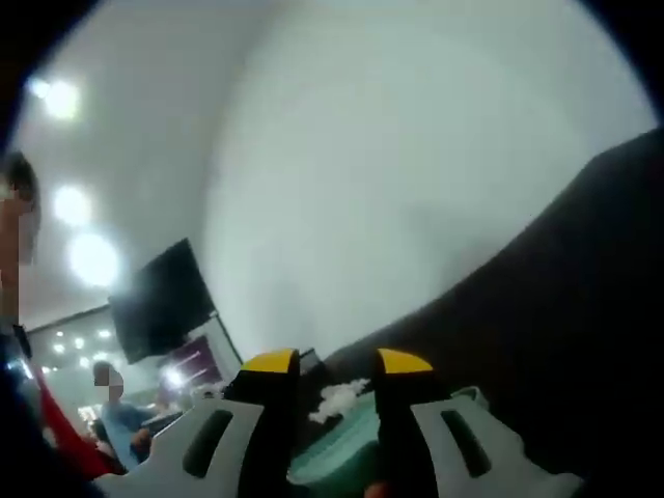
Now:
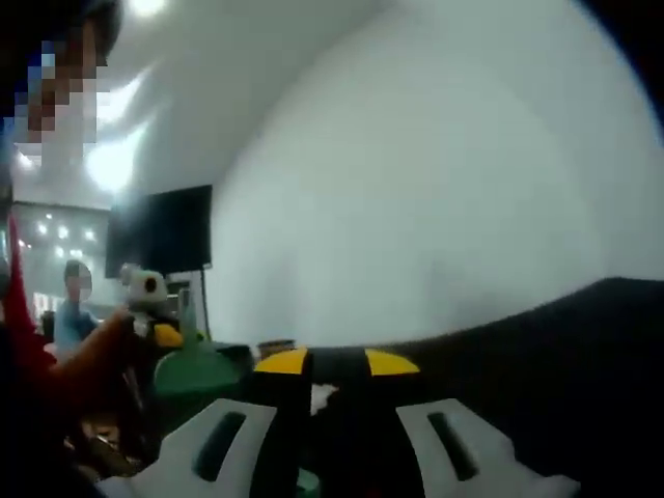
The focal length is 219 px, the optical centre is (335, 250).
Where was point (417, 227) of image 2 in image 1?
[387, 193]
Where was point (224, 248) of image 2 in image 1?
[227, 289]
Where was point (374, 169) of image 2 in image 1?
[325, 157]
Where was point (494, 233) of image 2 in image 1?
[462, 166]
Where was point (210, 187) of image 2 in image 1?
[186, 240]
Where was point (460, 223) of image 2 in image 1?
[425, 171]
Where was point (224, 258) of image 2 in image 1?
[231, 298]
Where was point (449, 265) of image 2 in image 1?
[432, 215]
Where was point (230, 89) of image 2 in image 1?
[169, 142]
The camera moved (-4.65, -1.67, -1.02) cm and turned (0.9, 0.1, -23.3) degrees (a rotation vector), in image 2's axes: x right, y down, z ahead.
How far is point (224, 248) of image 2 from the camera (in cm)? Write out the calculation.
In image 1: (227, 289)
Lens distortion: too large to triangulate
Depth by eye ≈ 186.3 cm
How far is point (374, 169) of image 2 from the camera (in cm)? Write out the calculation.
In image 1: (325, 157)
Lens distortion: too large to triangulate
Depth by eye ≈ 77.2 cm
